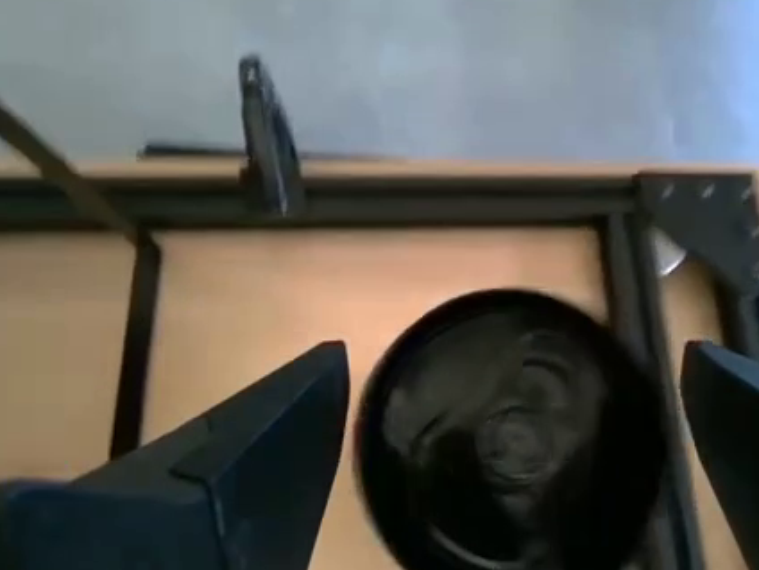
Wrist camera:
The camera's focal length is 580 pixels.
how far the black metal frame rail at x=702, y=207 from gripper fingers
A rough figure will do.
=> The fingertips are 209 millimetres from the black metal frame rail at x=702, y=207.
